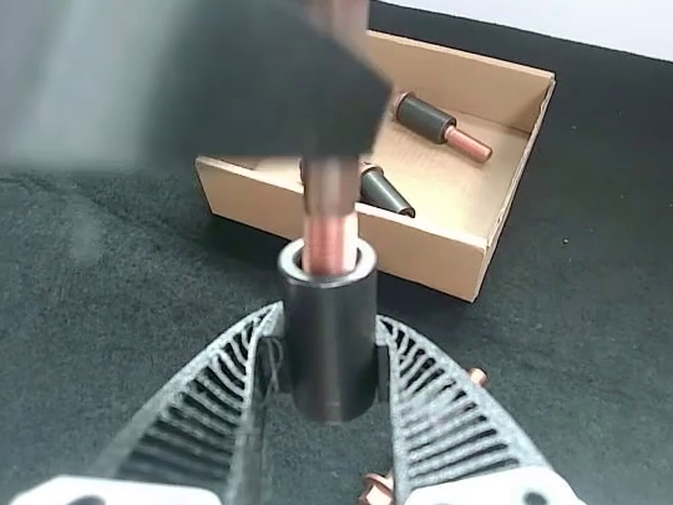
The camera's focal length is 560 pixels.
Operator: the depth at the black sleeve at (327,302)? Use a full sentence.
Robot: The black sleeve at (327,302) sits 10.7cm from the camera.
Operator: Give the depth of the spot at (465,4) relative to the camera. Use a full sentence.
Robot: In this image, the depth of the spot at (465,4) is roughly 44.9cm.
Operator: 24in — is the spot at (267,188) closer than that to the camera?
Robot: yes
